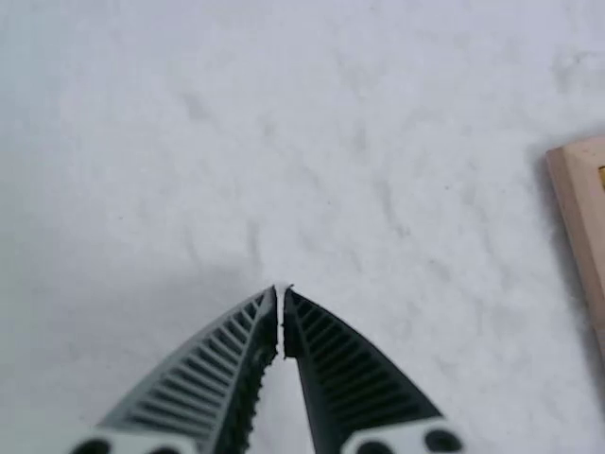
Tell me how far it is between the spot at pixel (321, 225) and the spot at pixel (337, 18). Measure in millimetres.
approximately 66 millimetres
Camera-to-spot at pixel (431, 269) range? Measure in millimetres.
approximately 137 millimetres
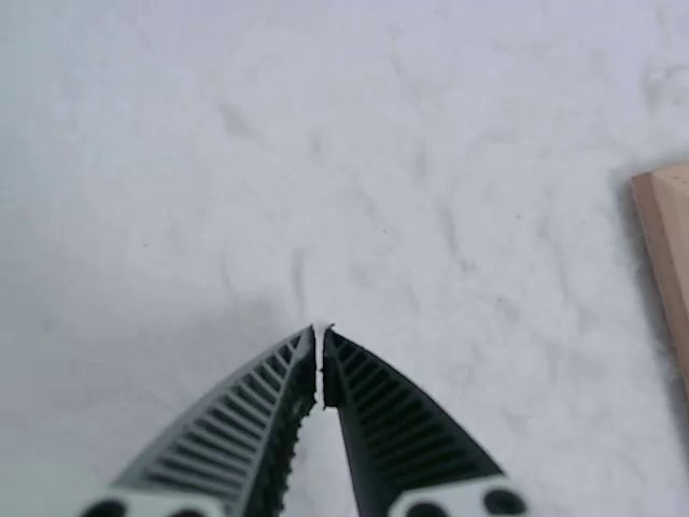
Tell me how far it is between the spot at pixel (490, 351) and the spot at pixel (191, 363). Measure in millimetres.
approximately 83 millimetres
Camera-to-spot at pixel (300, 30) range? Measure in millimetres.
approximately 136 millimetres
